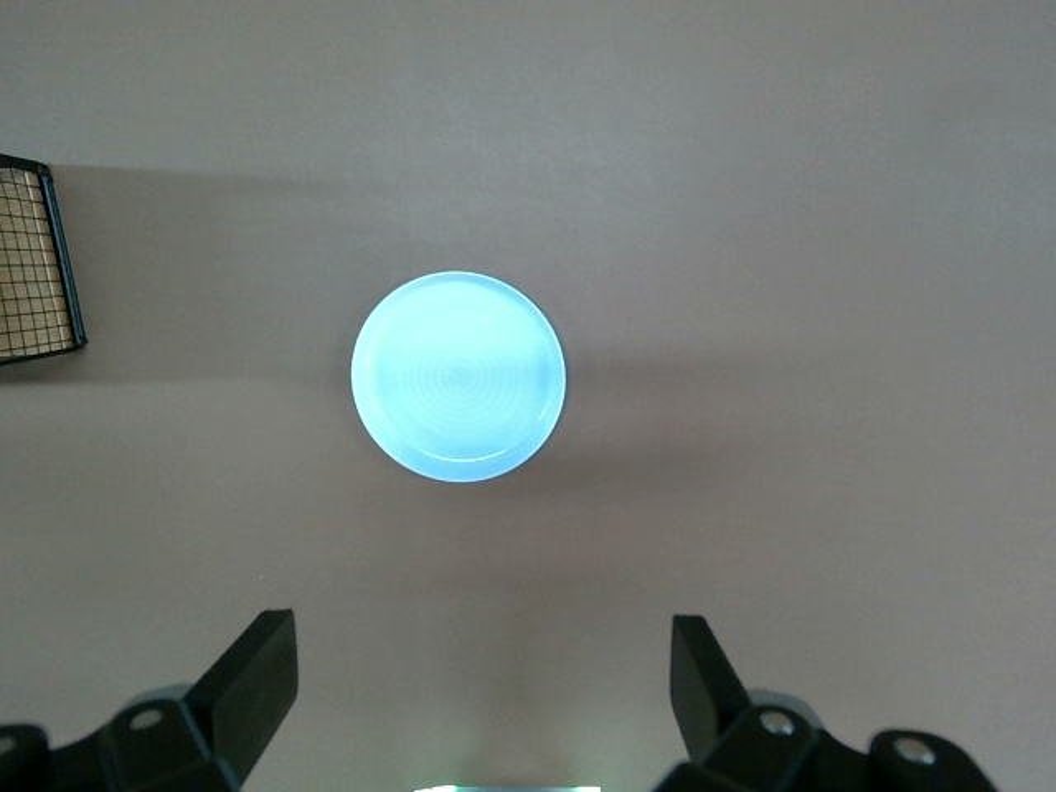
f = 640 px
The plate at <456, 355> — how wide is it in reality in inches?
7.3

